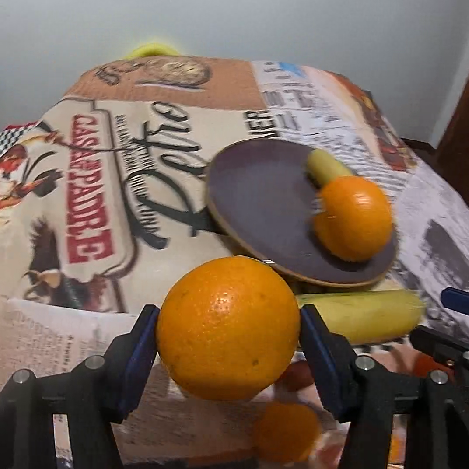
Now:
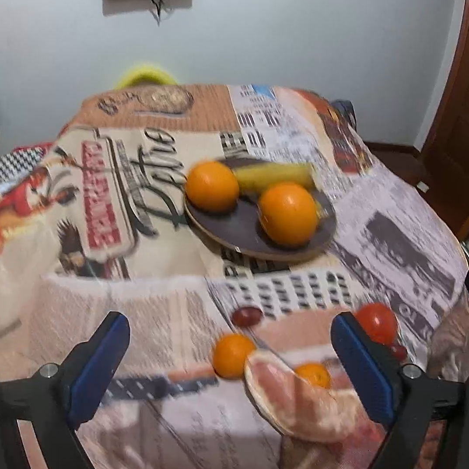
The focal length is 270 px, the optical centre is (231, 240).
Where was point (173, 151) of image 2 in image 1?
[187, 130]
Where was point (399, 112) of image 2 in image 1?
[417, 107]
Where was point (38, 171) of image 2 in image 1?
[15, 151]
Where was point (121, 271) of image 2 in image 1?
[114, 297]
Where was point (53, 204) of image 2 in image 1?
[27, 194]
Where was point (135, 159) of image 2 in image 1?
[140, 137]
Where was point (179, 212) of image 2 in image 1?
[197, 209]
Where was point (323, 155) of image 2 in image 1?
[367, 145]
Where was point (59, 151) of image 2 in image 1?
[44, 126]
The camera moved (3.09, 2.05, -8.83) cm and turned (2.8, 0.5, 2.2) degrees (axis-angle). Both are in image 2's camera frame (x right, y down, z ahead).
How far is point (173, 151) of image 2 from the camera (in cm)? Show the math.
Match in image 1: (187, 130)
Lens distortion: too large to triangulate
Depth ~ 43.5 cm
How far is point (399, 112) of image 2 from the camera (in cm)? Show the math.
Match in image 1: (417, 107)
Lens distortion: too large to triangulate
Depth ~ 156.5 cm
